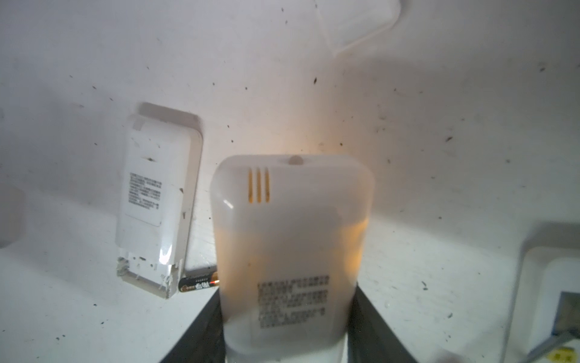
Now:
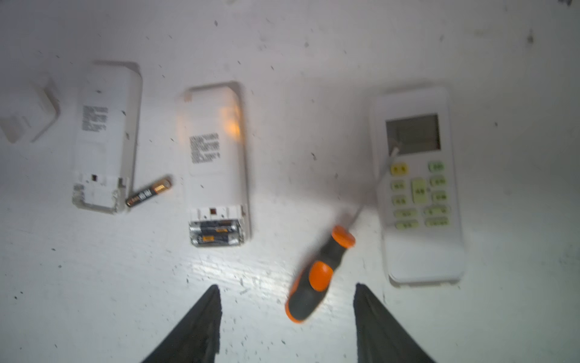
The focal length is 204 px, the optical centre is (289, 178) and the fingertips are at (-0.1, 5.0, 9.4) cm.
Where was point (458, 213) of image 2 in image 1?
out of view
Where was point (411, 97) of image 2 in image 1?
out of view
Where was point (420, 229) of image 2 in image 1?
out of view
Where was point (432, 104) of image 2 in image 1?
out of view
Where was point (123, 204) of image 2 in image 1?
[175, 289]
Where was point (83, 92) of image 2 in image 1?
[130, 154]
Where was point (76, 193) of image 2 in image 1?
[120, 264]
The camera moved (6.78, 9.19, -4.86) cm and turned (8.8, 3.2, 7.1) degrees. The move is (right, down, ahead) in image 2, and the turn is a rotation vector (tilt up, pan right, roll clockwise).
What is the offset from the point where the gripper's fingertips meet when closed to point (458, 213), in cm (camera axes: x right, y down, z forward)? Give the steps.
Same point in image 1: out of view, so can't triangulate
Estimated depth ≈ 14.5 cm
Right of the camera ≈ 12.1 cm
Down from the camera ≈ 2.3 cm
From the fingertips = (right, down, depth) - fingertips = (12.1, 2.3, 14.5) - (-0.1, 5.0, 9.4) = (12.2, -2.7, 5.1) cm
Between the fingers? no
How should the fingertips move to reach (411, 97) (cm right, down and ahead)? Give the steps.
Same point in image 1: out of view, so can't triangulate
Estimated depth ≈ 14.8 cm
Right of the camera ≈ 8.9 cm
Down from the camera ≈ -5.5 cm
From the fingertips = (right, down, depth) - fingertips = (8.9, -5.5, 14.8) - (-0.1, 5.0, 9.4) = (9.0, -10.5, 5.4) cm
Between the fingers? no
